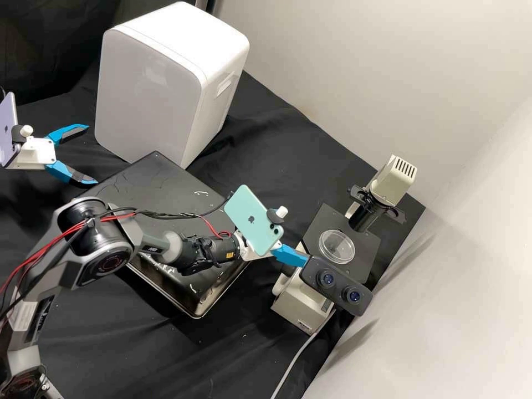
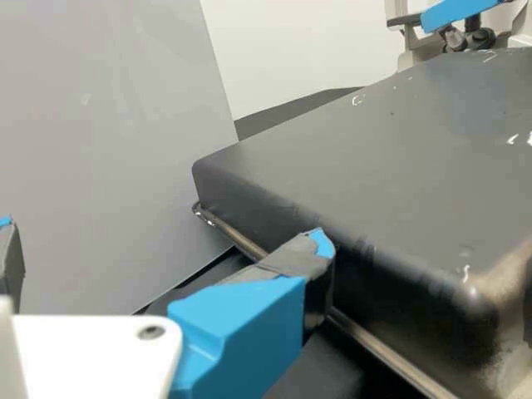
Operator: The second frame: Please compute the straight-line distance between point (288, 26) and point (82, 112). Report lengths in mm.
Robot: 1044
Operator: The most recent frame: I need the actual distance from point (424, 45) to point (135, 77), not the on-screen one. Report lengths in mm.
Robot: 549
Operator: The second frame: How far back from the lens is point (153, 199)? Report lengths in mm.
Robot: 329
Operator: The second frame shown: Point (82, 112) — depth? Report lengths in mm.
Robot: 283
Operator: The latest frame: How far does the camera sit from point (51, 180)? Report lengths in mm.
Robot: 276
